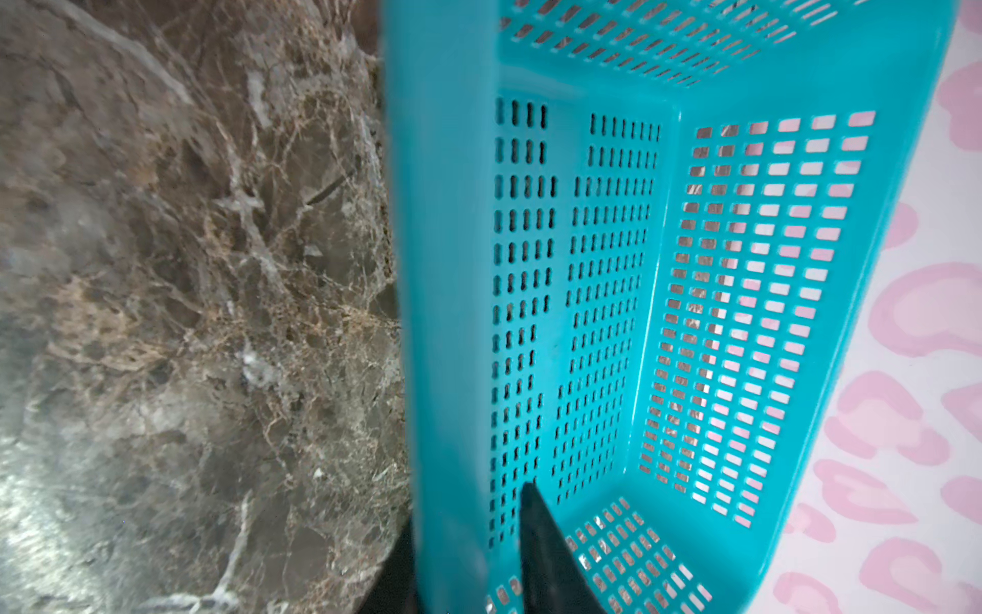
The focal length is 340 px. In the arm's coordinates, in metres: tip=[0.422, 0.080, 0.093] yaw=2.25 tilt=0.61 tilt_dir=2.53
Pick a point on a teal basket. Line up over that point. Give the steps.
Teal basket: pixel (649, 162)
Where the gripper would land: (373, 375)
Offset right in the picture ≈ 0.162 m
Offset up in the picture ≈ 0.092 m
Picture right, in the arm's axes = (cos(yaw), sin(yaw)) = (cos(2.25), sin(2.25)) = (-0.628, 0.778)
Picture up, in the arm's axes = (-sin(yaw), cos(yaw)) = (-0.778, -0.628)
Move = offset right * picture right + offset up * picture up = 0.162 * (-0.628, 0.778) + 0.092 * (-0.778, -0.628) = (-0.173, 0.068) m
Target = tip + move = (0.422, 0.080) + (-0.173, 0.068) = (0.249, 0.148) m
Length of the move = sqrt((-0.173)^2 + 0.068^2) = 0.186 m
Lined up before moving (within 0.02 m)? 0.186 >= 0.02, so no
